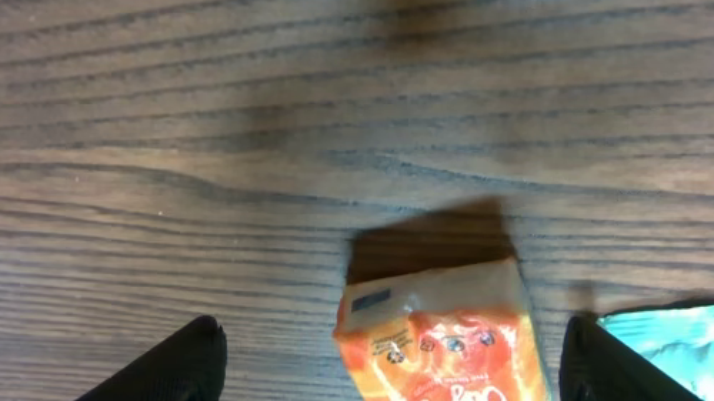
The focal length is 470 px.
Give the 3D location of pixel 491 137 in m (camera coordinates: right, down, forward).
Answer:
(0.035, -0.016, 0.118)

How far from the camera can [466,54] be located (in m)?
0.110

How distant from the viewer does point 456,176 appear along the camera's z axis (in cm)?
12.4

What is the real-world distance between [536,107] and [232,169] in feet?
0.275

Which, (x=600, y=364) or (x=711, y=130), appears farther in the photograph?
(x=711, y=130)

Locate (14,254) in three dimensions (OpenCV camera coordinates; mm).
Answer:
(-111, 17, 158)

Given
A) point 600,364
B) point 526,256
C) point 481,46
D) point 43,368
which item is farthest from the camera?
point 43,368

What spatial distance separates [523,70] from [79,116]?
0.120 meters

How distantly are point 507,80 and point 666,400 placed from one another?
0.248 ft

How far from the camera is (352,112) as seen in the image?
0.120 meters

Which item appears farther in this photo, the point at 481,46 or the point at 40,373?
the point at 40,373

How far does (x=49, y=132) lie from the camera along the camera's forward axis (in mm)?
136

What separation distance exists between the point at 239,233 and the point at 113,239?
0.136ft

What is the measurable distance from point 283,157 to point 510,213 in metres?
0.065

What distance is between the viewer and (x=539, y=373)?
0.117 m

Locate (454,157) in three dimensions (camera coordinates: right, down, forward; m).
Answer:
(0.026, -0.011, 0.122)

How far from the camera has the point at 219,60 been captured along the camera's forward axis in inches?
4.71

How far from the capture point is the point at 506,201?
125 mm

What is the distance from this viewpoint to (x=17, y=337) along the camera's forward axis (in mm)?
175

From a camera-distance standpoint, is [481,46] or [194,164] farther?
[194,164]

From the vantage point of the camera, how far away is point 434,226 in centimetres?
13.1

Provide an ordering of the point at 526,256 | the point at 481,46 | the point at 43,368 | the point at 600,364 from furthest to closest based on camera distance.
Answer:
the point at 43,368 → the point at 526,256 → the point at 481,46 → the point at 600,364

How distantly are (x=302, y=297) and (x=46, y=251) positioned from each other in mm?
84
